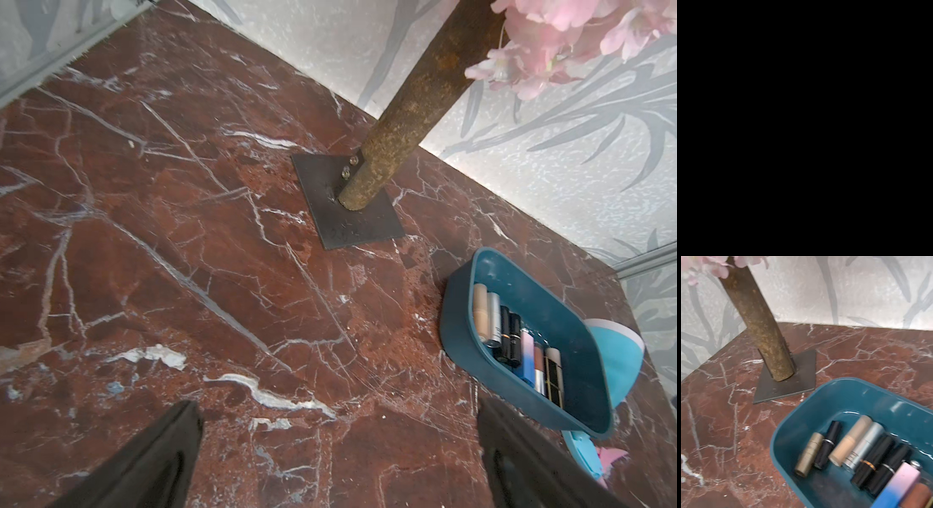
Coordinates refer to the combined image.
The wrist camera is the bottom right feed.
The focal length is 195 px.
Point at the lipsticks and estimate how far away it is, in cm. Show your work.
Position in the image: (864, 448)
Edge pixels: (848, 466), (880, 424)
Span in the image = sqrt((880 - 848)^2 + (466 - 424)^2) = 53 px
Physical span ≈ 7.3 cm
Distance = focal length * physical span / span in the image = 195 * 7.3 / 53 = 26.9 cm
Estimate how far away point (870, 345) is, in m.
0.450
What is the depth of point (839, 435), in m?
0.310
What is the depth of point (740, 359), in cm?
58.2
